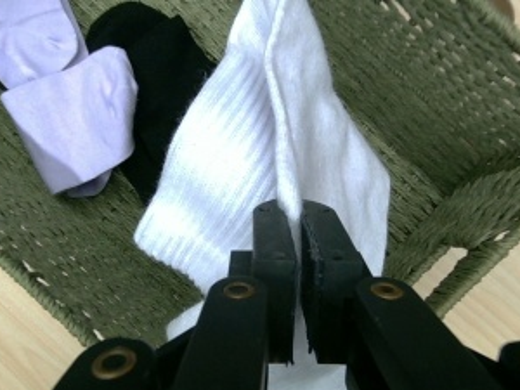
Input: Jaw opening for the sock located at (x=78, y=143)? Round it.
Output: Around 8 cm across.
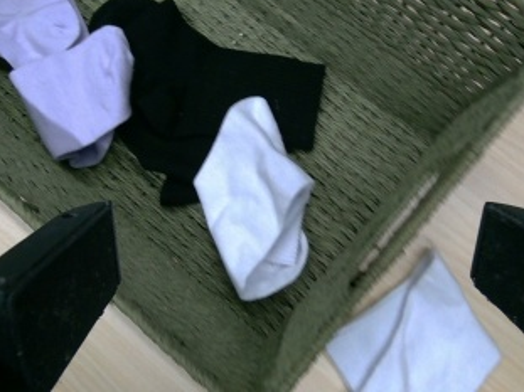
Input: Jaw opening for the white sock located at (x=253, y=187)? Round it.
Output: Around 8 cm across.
